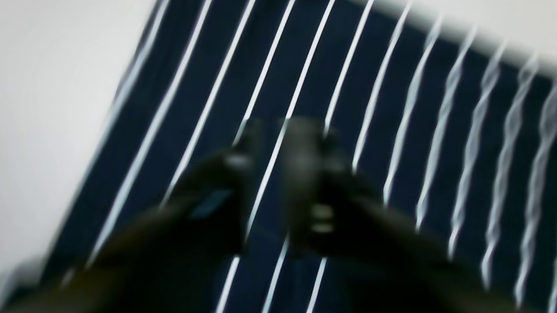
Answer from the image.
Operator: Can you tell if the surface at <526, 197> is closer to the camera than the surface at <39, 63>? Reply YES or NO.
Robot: NO
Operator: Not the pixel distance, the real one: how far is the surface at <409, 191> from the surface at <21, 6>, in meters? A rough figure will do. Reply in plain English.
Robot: As the crow flies, the surface at <409, 191> to the surface at <21, 6> is 0.31 m.
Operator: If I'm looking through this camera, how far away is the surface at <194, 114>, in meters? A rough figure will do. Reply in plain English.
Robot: The picture puts the surface at <194, 114> at a depth of 0.22 m.
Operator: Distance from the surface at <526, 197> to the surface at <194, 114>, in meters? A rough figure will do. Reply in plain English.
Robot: Going straight from the surface at <194, 114> to the surface at <526, 197> covers 0.27 m.
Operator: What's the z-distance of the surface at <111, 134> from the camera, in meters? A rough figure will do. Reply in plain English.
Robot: The camera is separated from the surface at <111, 134> by 0.21 m.
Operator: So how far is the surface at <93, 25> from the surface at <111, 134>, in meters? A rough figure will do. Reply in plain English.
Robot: The distance of the surface at <93, 25> from the surface at <111, 134> is about 0.08 m.
